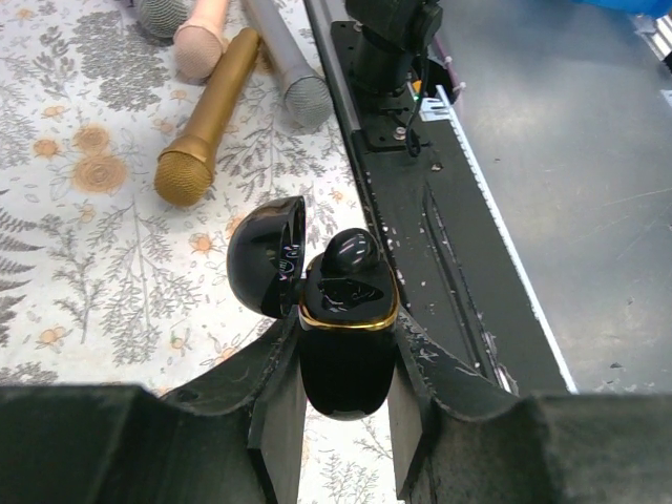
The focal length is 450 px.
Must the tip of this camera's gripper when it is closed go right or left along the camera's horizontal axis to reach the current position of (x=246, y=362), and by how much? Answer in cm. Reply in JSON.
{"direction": "left", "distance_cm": 2.2}

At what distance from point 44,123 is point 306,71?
252mm

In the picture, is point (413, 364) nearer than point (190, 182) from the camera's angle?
Yes

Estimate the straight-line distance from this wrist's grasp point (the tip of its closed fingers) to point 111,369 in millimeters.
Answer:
265

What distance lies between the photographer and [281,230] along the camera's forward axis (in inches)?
3.84

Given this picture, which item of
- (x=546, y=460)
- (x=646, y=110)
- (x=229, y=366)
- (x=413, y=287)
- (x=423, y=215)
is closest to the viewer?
(x=546, y=460)

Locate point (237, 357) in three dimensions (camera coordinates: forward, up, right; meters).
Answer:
(0.097, -0.022, -0.021)

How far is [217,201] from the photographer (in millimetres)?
422

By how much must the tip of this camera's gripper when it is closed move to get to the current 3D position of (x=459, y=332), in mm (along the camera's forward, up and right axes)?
(246, -51, 106)

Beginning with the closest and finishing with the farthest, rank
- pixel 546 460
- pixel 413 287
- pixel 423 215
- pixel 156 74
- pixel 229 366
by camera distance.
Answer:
pixel 546 460
pixel 229 366
pixel 413 287
pixel 423 215
pixel 156 74

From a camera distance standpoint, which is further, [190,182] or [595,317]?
[595,317]

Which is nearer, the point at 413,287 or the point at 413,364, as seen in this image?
the point at 413,364

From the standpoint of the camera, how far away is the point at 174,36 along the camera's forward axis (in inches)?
18.28

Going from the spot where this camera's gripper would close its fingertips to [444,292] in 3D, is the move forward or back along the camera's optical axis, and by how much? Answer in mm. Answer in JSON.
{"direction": "forward", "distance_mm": 262}

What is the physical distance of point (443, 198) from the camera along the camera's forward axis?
0.459 meters

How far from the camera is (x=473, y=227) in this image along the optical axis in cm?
44.8

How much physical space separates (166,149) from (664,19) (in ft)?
2.597

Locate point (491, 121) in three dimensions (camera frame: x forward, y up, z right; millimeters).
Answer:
(527, 155, 185)

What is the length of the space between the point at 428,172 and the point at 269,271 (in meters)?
0.406

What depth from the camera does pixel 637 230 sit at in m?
0.483

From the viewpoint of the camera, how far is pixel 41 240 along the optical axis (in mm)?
379

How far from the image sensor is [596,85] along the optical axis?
0.593 meters

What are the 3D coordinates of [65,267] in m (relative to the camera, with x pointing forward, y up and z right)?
(0.371, -0.012, -0.219)

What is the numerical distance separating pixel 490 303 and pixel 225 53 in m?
0.375

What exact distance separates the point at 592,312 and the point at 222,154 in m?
0.392

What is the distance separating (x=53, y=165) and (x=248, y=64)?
0.215 meters

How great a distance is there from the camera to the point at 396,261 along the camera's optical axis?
41.9cm
